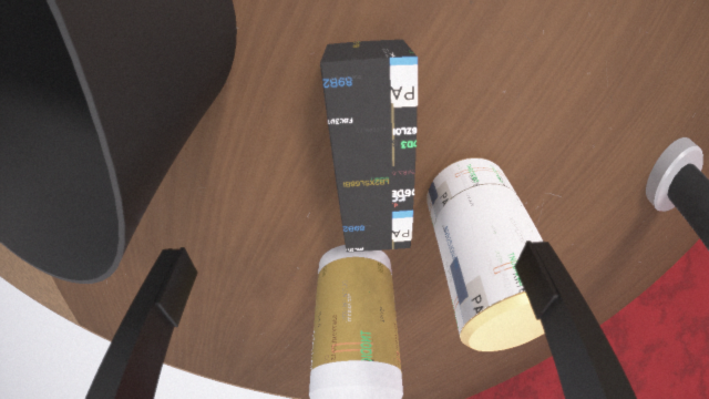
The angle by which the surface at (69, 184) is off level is 86 degrees.
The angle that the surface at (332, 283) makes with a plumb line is 0 degrees.
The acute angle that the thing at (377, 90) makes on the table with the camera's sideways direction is 86 degrees.
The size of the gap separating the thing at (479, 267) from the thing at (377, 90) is 0.7 inches.
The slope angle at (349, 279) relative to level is 90 degrees.
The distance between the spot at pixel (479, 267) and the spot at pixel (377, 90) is 4.0 inches.
